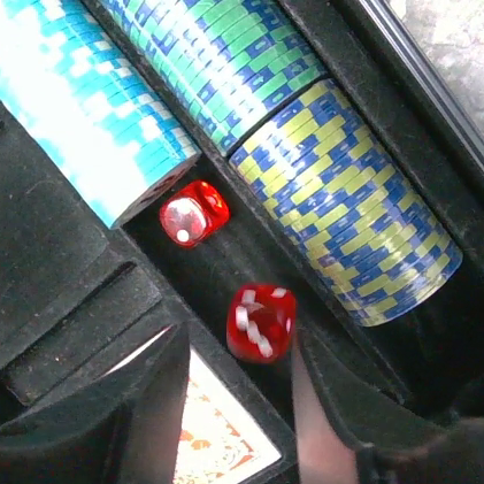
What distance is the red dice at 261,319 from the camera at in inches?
5.8 in
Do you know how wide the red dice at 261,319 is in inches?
0.8 in
